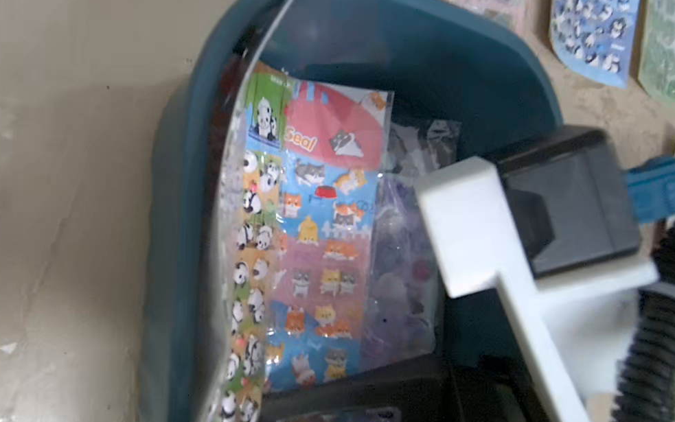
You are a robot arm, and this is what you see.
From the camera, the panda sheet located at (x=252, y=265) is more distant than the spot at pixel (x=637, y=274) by 5.2 cm.
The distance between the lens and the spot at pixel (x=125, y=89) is 15.2 cm.
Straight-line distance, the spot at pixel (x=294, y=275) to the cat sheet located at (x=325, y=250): 1.7 cm.
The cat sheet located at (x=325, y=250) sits 19.9 cm from the camera.
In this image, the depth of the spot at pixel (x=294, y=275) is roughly 19.1 cm.
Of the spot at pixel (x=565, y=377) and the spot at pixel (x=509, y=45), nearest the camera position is the spot at pixel (x=565, y=377).
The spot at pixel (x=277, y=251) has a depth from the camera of 18.6 cm.
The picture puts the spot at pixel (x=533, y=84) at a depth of 19.9 cm.
